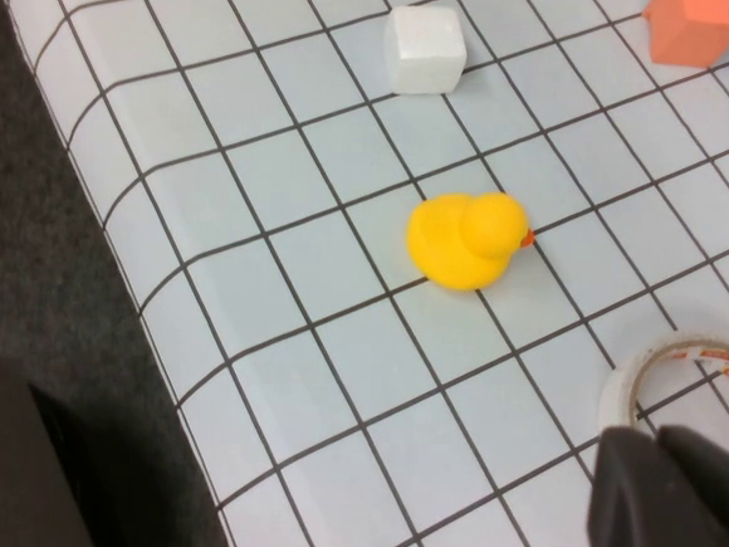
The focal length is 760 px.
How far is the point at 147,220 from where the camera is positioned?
362mm

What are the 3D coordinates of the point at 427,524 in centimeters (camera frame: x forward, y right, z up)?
(32.4, 2.7, -10.7)

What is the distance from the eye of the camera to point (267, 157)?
37.7 cm

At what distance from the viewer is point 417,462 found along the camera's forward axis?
334mm

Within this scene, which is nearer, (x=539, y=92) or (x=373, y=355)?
(x=373, y=355)

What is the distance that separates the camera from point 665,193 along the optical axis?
1.353ft

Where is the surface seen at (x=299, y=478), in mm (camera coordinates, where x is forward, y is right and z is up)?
(322, -27, -87)

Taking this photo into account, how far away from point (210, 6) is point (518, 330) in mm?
232

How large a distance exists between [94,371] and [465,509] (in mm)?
787

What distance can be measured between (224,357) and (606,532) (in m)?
0.25

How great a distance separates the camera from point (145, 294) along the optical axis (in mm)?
363

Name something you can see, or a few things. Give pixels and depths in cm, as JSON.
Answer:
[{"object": "yellow duck", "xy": [464, 242], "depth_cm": 35.0}, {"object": "tape roll", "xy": [652, 369], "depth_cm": 36.3}]

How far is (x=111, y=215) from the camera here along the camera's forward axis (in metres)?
0.37

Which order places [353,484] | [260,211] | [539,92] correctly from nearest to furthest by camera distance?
[353,484] < [260,211] < [539,92]

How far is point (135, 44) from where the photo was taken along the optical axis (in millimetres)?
385

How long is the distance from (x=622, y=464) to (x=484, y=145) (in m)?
0.32

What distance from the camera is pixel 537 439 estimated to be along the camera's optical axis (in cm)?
34.8
